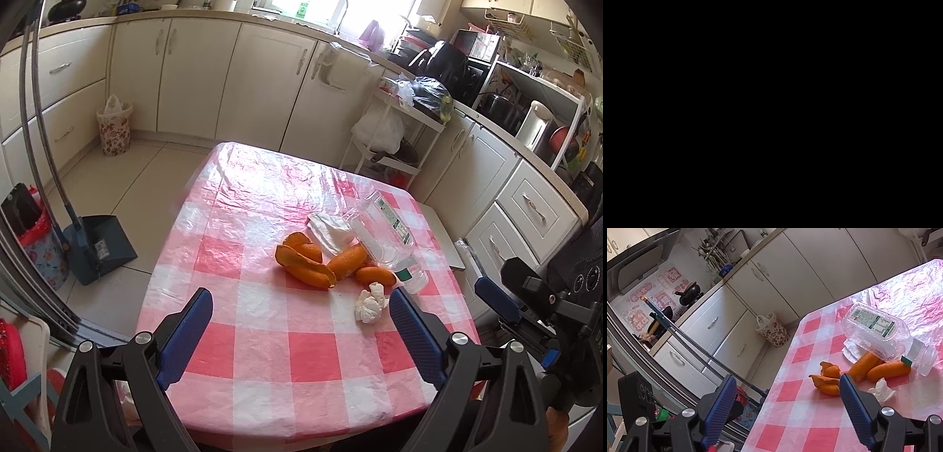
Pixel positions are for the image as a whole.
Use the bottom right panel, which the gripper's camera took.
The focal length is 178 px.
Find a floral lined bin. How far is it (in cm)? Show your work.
Position in the image: (773, 330)
Edge pixels: (759, 314), (781, 346)
Apparent size = √((781 - 759)² + (346 - 314)²) = 39 px
True size ≈ 33.6 cm
Distance = focal length · true size / apparent size = 178 · 33.6 / 39 = 153.4 cm
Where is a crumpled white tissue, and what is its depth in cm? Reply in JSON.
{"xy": [881, 390], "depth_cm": 21.6}
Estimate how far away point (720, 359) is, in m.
1.287
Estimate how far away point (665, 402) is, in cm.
51.3
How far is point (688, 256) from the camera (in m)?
1.831
